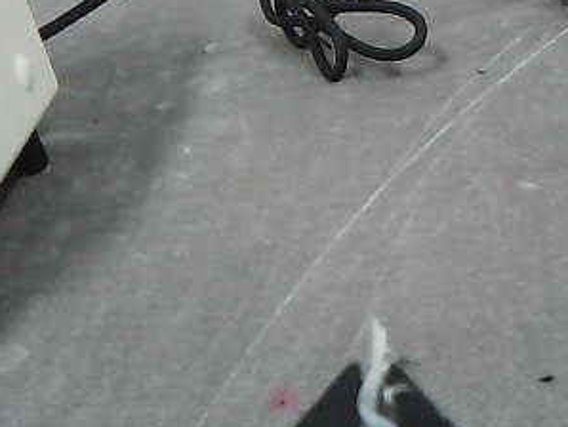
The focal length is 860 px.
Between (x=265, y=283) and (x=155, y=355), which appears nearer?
(x=155, y=355)

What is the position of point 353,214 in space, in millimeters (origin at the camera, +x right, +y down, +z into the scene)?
(31, 0, 378)

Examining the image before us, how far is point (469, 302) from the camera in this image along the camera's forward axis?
0.315m

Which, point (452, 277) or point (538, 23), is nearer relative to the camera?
point (452, 277)

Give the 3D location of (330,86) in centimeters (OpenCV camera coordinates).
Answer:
(2.7, -7.3, 49.4)

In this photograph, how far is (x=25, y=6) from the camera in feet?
1.479

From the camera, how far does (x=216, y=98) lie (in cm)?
50.9

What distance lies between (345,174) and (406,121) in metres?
0.056

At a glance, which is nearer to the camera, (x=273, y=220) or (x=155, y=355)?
(x=155, y=355)

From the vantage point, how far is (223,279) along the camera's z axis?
0.357 m

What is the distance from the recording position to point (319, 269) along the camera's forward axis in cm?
34.9

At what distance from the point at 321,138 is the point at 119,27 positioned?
0.830ft

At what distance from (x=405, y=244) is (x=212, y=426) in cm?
11.2

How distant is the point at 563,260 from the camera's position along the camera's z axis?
323 mm

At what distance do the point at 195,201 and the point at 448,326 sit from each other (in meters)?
0.155

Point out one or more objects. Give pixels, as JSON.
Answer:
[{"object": "cord", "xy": [344, 21]}]

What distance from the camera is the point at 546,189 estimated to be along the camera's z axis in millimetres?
364

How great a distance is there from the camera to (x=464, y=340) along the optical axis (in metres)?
0.298
